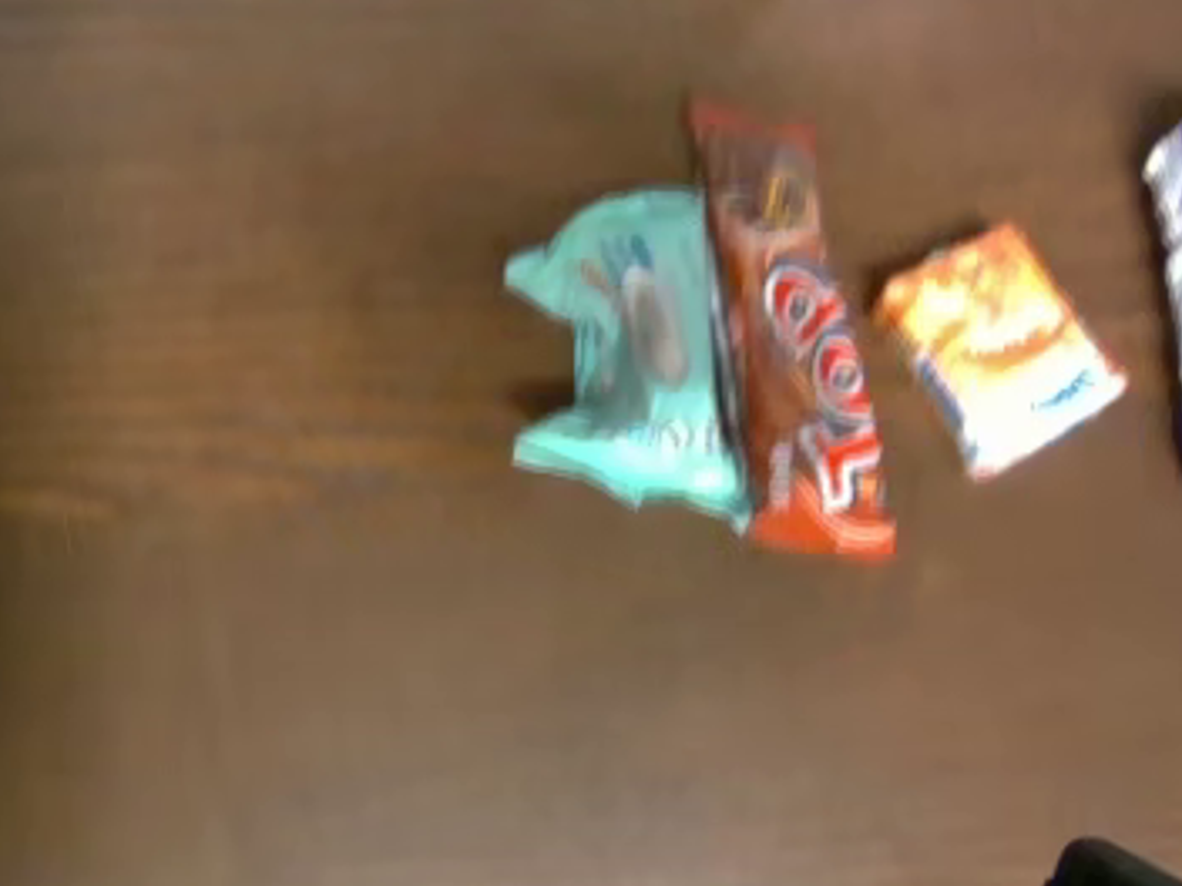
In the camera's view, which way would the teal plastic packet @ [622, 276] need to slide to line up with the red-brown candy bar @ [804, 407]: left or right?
right
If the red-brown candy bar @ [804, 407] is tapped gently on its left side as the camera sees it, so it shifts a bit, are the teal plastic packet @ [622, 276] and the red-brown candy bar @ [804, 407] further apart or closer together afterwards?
further apart
